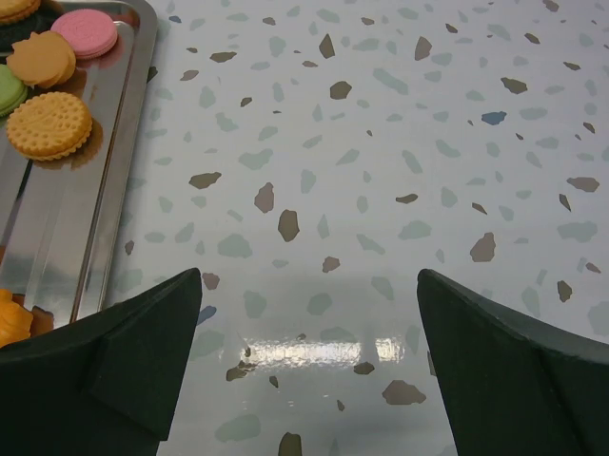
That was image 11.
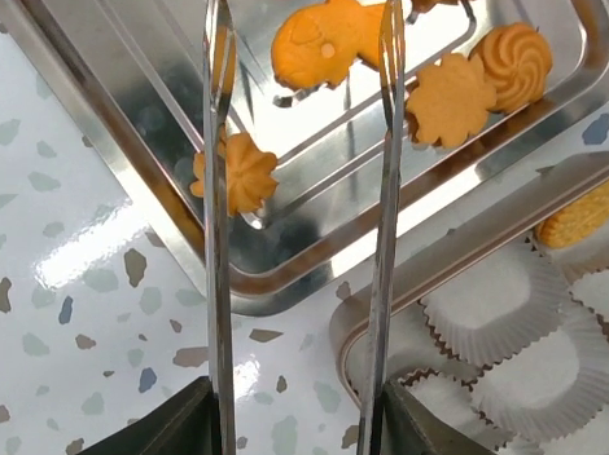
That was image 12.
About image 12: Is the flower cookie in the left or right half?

right

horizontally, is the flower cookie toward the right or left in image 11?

left

